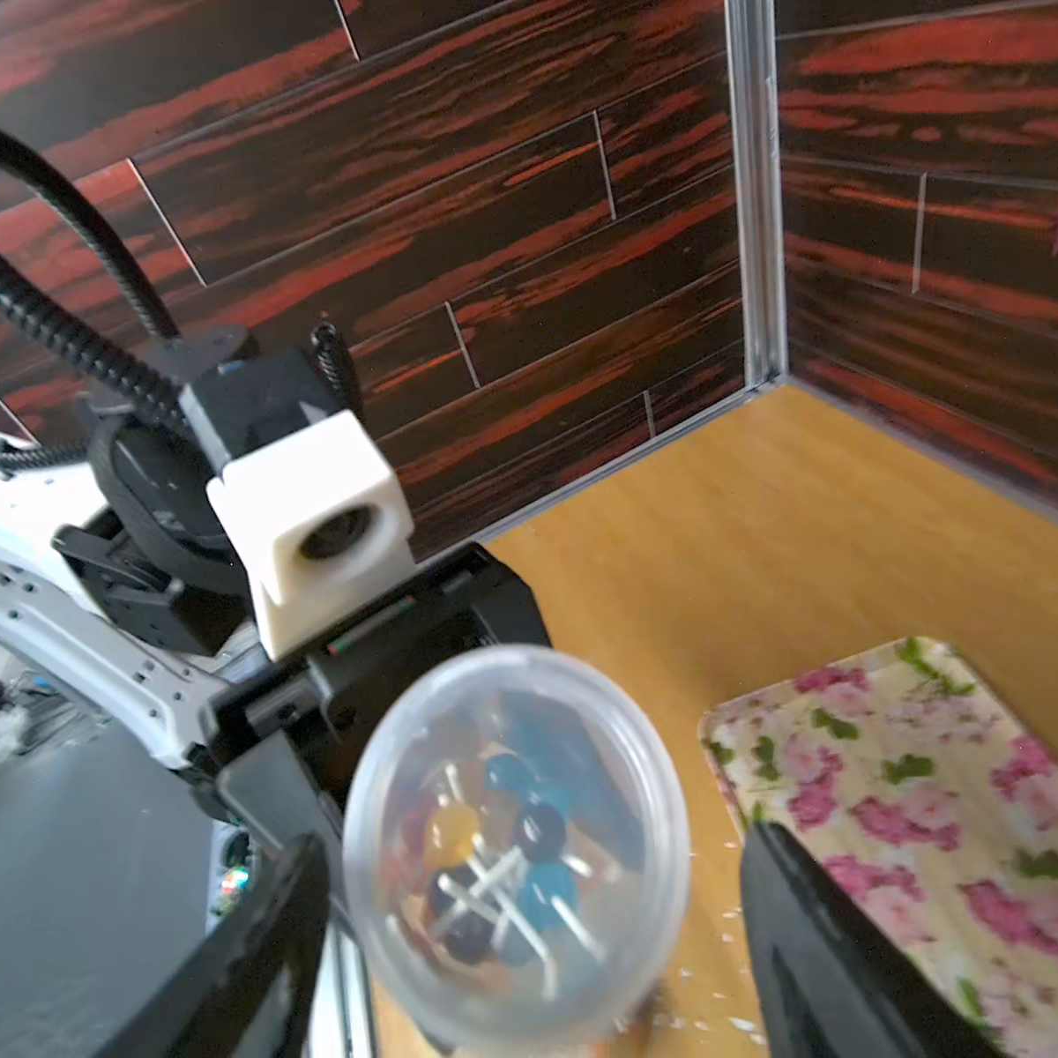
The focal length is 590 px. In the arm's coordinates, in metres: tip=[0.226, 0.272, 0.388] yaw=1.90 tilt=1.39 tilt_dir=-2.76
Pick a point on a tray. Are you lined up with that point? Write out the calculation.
Tray: at (947, 825)
Going straight down, the gripper lands: below the picture
Offset right in the picture ≈ 0.192 m
Offset up in the picture ≈ 0.163 m
Picture right, in the arm's axes = (cos(yaw), sin(yaw)) = (cos(1.90), sin(1.90)) = (-0.323, 0.946)
Picture up, in the arm's axes = (-sin(yaw), cos(yaw)) = (-0.946, -0.323)
Move = offset right × picture right + offset up × picture up = 0.192 × (-0.323, 0.946) + 0.163 × (-0.946, -0.323) = (-0.216, 0.129) m
Goal = tip + move = (0.226, 0.272) + (-0.216, 0.129) = (0.010, 0.401) m
Length of the move = √((-0.216)² + 0.129²) = 0.252 m
Lined up (within 0.02 m)? 0.252 ≥ 0.02, so no
